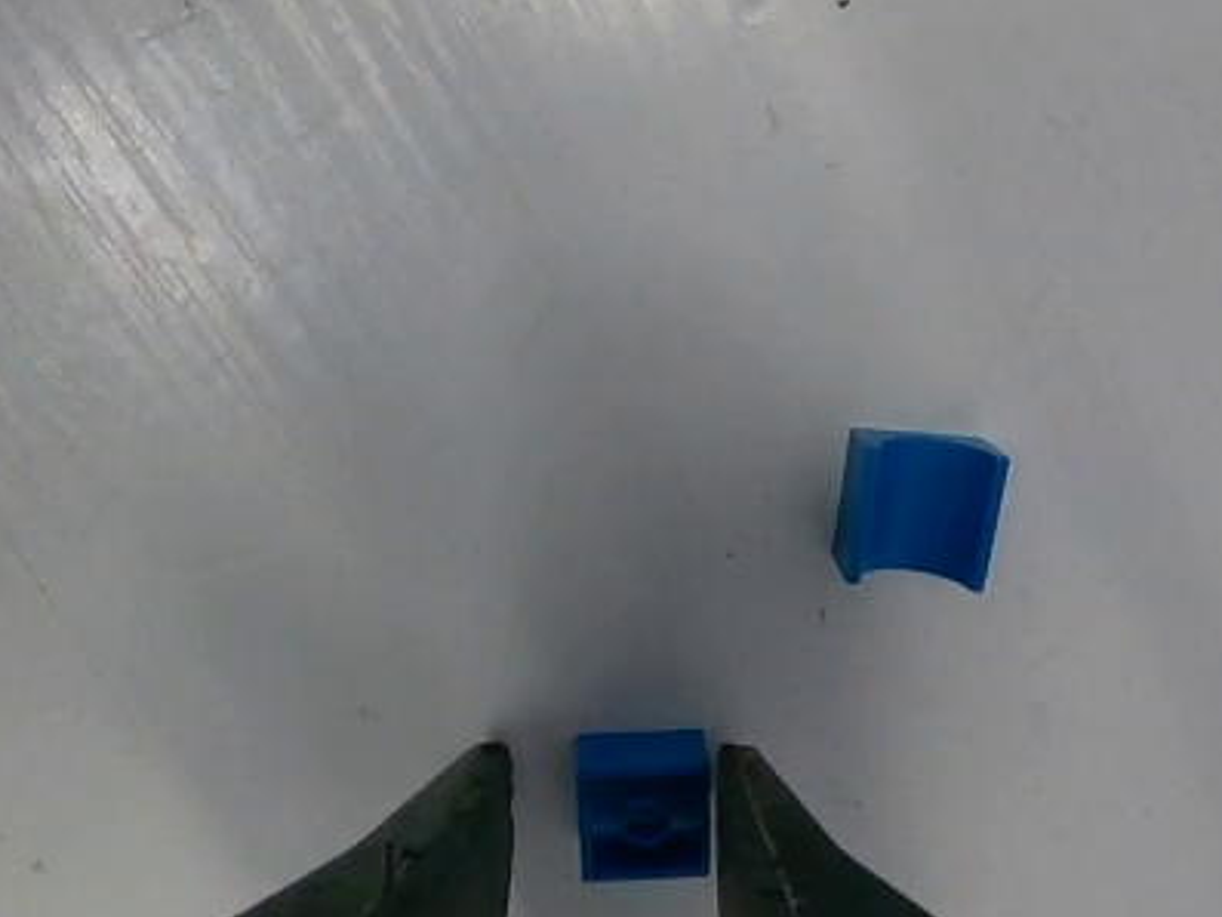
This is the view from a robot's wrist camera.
- After rotating the image 180 degrees, does the blue curved lego at 918,490 appear to the left of the tiny blue brick at 638,780?
- yes
- Scrolling through this picture from its lower end, which of the tiny blue brick at 638,780 or the blue curved lego at 918,490 do you come across first?
- the tiny blue brick
- Camera's view: is rightward or leftward the way to push the blue curved lego at 918,490 so it ends up touching the tiny blue brick at 638,780?
- leftward
